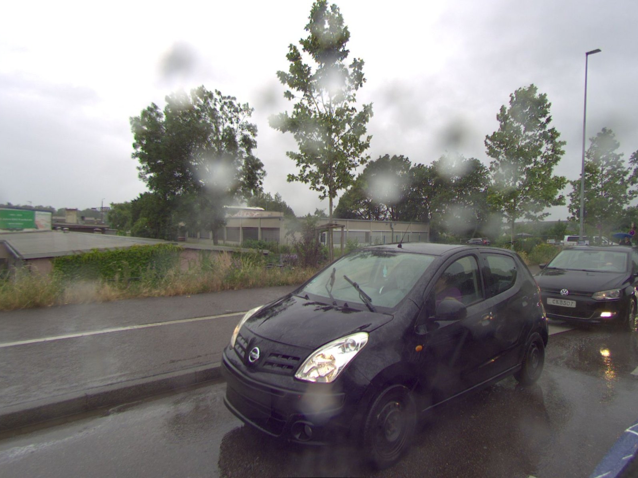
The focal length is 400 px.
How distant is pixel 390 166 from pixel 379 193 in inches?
206

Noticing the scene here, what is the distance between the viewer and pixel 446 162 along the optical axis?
65.8 meters

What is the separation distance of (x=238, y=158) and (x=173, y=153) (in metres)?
6.70

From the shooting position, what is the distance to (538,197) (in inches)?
718

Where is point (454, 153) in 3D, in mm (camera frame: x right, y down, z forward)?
(22253, -13542, 64647)

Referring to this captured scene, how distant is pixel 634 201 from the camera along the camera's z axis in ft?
89.8

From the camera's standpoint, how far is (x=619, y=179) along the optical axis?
2633 centimetres

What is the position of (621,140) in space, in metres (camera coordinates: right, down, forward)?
(20.92, -6.61, 27.26)

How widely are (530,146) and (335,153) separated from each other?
40.0ft

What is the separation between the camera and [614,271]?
6.85 meters

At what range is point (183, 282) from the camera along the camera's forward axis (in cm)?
872

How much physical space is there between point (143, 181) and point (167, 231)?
24.4 meters

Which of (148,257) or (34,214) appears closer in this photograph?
(148,257)

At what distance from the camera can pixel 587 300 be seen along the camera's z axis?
262 inches

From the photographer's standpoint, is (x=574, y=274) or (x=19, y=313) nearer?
(x=19, y=313)

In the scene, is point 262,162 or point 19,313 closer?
point 19,313

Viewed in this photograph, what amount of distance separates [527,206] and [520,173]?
2869 millimetres

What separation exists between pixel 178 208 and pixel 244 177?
7871 millimetres

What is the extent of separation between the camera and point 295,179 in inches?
472

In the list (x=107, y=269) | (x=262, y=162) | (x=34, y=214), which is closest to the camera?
(x=107, y=269)

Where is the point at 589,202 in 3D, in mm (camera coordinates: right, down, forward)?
(18782, -2416, 27369)

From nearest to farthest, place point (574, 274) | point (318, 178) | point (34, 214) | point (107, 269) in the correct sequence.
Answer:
point (574, 274), point (318, 178), point (107, 269), point (34, 214)

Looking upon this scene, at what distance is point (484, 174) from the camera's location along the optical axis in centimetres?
6554
